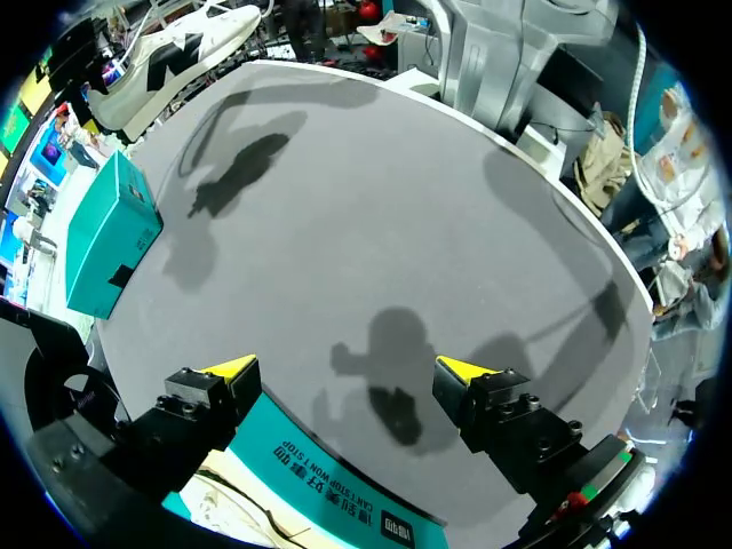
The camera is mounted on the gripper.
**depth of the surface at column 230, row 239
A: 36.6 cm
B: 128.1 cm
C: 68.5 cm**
A

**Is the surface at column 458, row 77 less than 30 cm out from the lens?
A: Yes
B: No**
B

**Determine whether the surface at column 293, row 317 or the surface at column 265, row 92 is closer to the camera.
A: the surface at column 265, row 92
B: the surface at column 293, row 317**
B

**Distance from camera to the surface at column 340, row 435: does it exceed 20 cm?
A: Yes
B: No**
A

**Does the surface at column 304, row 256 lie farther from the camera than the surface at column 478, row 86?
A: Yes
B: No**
B

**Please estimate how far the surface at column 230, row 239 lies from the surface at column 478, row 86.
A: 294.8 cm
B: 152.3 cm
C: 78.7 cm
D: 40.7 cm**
C

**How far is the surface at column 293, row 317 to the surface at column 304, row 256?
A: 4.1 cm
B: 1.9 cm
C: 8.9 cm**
C

